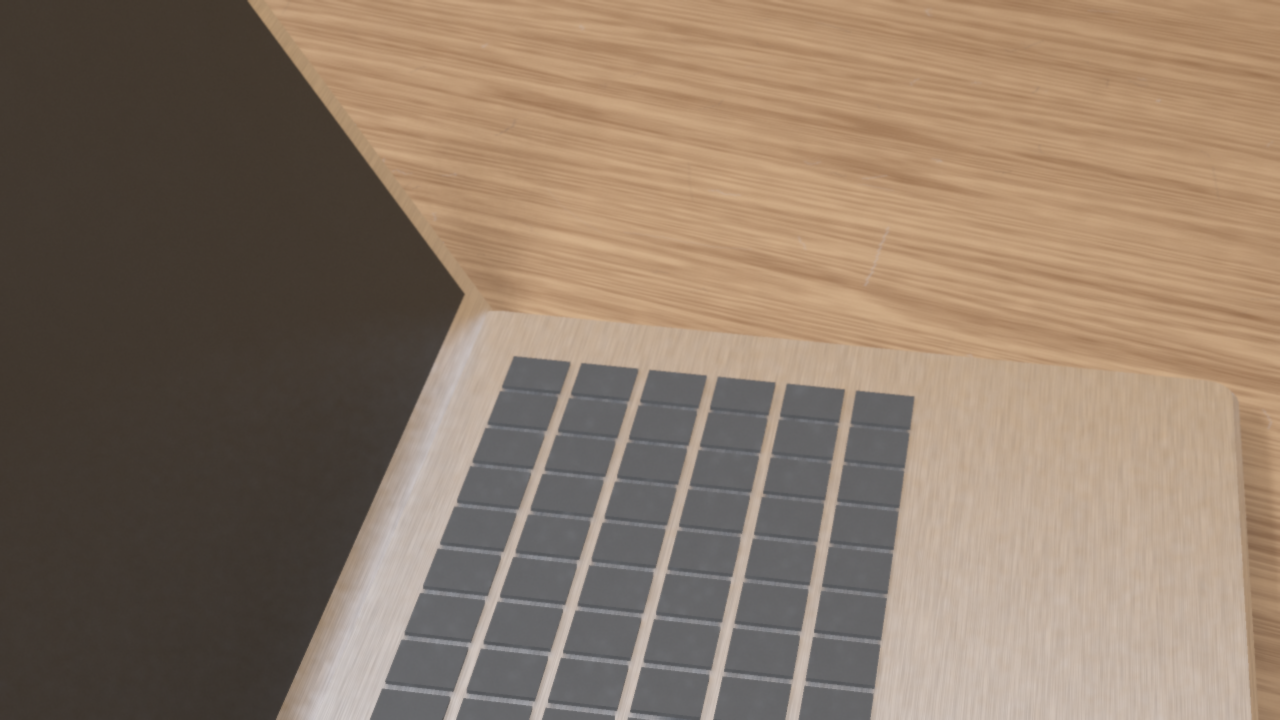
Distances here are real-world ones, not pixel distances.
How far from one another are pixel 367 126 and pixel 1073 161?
0.769 ft

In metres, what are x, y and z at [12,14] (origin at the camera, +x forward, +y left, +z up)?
(0.620, 0.145, 0.080)

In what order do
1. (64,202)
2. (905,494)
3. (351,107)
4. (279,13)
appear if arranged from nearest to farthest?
(64,202) → (905,494) → (351,107) → (279,13)

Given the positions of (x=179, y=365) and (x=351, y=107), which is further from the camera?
(x=351, y=107)

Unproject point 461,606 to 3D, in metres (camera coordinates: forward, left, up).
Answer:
(0.640, 0.043, -0.059)

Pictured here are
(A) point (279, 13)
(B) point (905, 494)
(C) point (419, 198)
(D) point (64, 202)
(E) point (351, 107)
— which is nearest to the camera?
(D) point (64, 202)

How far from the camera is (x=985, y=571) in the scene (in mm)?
659

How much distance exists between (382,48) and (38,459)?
414 mm

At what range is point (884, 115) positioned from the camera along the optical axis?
910mm

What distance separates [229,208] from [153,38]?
0.155 ft

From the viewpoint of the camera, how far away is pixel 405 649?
625 millimetres

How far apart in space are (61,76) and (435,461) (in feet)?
0.466

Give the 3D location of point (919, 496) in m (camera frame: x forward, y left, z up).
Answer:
(0.687, -0.072, -0.035)

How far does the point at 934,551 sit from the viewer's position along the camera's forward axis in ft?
2.184

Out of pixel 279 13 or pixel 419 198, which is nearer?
pixel 419 198

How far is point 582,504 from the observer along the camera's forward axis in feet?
2.226

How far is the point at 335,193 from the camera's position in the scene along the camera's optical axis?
28.18 inches

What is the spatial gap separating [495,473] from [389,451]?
28 millimetres

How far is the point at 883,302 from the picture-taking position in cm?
79.8

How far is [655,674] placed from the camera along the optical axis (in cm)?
61.9

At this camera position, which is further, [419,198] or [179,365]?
[419,198]

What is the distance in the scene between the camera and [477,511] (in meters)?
0.675

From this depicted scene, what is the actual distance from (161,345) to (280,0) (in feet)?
1.284
